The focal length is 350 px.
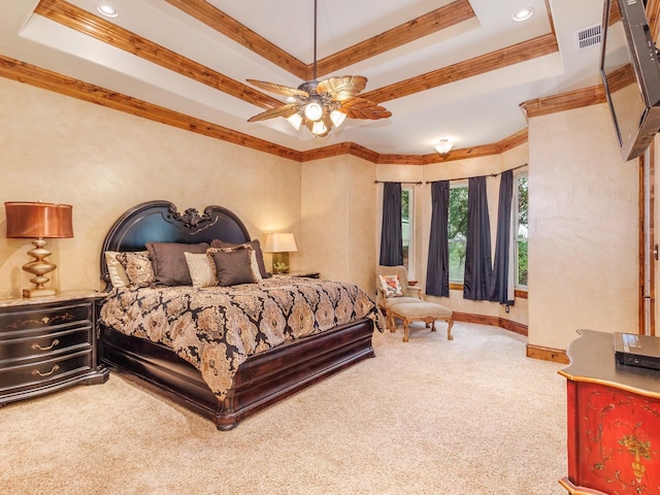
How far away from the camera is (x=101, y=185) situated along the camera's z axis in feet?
11.7

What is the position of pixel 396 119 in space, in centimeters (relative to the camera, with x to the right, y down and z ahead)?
(82, -158, 429)

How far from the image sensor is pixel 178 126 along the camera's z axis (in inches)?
167

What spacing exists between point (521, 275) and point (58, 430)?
5.55 metres

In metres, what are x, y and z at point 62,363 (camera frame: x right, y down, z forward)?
(-2.22, 0.96, 2.88)

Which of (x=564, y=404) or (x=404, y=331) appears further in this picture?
(x=404, y=331)

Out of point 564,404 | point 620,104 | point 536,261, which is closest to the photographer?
point 620,104

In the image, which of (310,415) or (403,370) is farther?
(403,370)

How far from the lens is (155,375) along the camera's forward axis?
9.60 ft

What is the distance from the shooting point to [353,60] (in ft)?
11.9

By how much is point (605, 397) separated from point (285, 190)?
4988mm

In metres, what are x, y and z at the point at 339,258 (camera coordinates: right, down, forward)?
(0.15, 0.17, 5.42)

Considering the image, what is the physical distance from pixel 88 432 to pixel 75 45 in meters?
3.03

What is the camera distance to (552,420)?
8.16ft

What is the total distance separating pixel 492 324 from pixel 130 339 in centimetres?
493

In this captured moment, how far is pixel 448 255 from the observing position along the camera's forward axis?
5.85 m

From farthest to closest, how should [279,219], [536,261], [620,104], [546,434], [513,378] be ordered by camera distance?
[279,219], [536,261], [513,378], [546,434], [620,104]

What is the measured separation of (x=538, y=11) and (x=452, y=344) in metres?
3.50

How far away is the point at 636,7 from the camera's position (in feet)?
4.62

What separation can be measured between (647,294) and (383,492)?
292 centimetres

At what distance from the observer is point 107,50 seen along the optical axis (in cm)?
309

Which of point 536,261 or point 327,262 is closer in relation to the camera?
point 536,261

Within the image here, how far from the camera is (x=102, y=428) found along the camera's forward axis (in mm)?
2369
